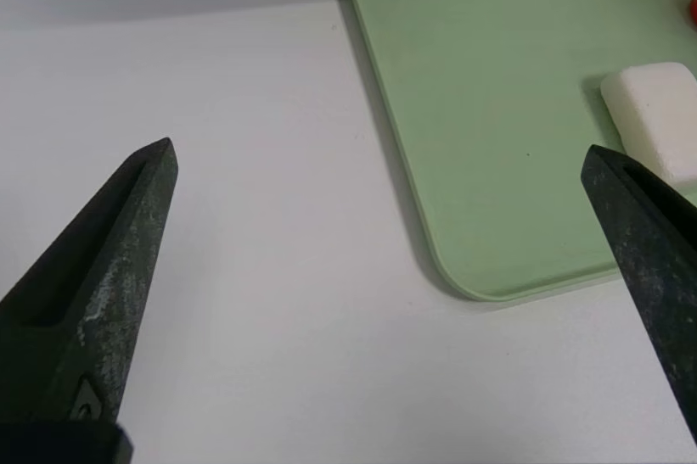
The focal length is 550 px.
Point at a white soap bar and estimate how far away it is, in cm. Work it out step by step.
Position in the image: (673, 137)
Endpoints: (642, 65), (694, 185)
Span in pixels = √((694 − 642)² + (185 − 65)²) = 131 px
Actual span ≈ 8.5 cm
Depth = focal length × actual span ÷ span in pixels = 550 × 8.5 ÷ 131 = 35.7 cm
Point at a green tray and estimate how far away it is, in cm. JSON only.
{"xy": [508, 14], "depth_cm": 39.9}
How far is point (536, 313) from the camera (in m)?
0.312
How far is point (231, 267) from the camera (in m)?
0.294
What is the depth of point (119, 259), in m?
0.088
